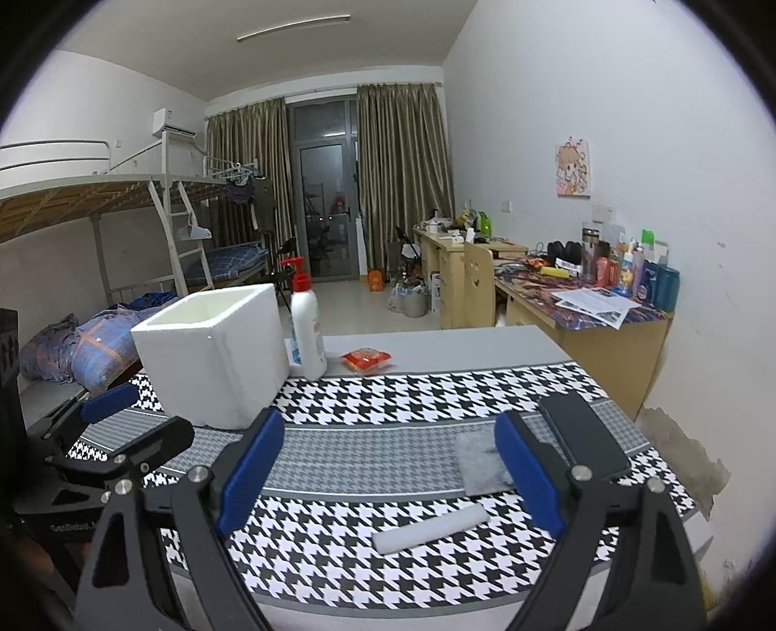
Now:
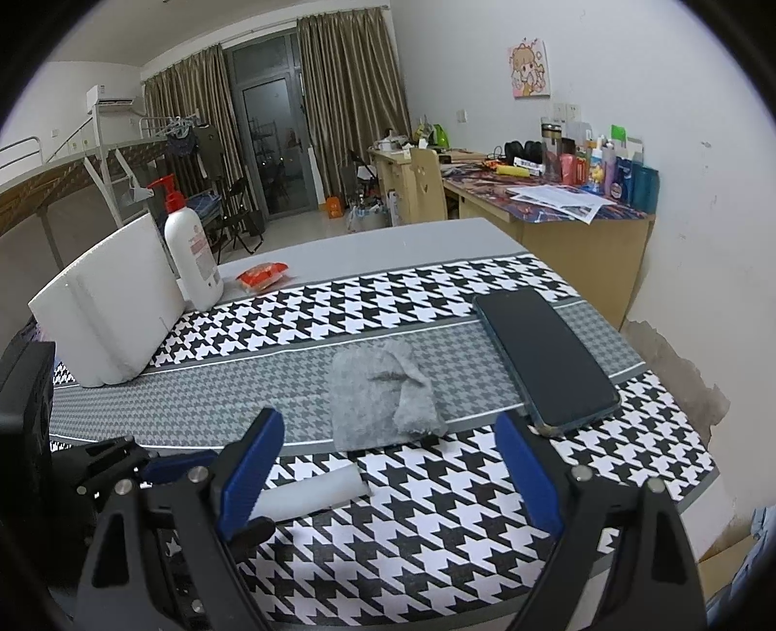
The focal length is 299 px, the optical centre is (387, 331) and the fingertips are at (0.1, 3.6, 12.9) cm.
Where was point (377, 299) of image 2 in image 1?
[468, 394]
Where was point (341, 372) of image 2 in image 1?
[465, 446]
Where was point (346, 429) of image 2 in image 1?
[475, 481]
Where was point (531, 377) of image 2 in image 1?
[577, 452]
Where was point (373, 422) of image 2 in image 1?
[490, 477]
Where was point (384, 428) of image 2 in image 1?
[496, 481]
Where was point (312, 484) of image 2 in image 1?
[453, 516]
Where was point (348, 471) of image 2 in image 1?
[476, 507]
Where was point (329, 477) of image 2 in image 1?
[464, 511]
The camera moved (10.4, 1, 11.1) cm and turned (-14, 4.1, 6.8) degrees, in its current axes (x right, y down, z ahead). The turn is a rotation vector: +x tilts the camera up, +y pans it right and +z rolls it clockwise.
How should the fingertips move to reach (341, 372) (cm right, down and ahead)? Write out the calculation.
Match in image 1: (465, 446)
Lens distortion: too large to triangulate
Estimated depth ≈ 20.9 cm
Right of the camera = (x − centre x) × depth ÷ focal length = (341 − 387) × 20.9 ÷ 299 = -3.2 cm
Down from the camera = (y − centre y) × depth ÷ focal length = (372 − 331) × 20.9 ÷ 299 = 2.9 cm
From the fingertips = (right, down, depth) − fingertips = (-3.2, 2.9, 20.9) − (0.1, 3.6, 12.9) = (-3.3, -0.7, 8.0) cm
Would the fingertips close on that exact spot? no
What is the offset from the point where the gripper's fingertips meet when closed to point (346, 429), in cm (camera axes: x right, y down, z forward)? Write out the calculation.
Match in image 1: (475, 481)
Lens distortion: too large to triangulate
Estimated depth ≈ 18.0 cm
Right of the camera ≈ -2.6 cm
Down from the camera ≈ 6.2 cm
From the fingertips = (right, down, depth) − fingertips = (-2.6, 6.2, 18.0) − (0.1, 3.6, 12.9) = (-2.7, 2.6, 5.1) cm
Would the fingertips close on that exact spot? no
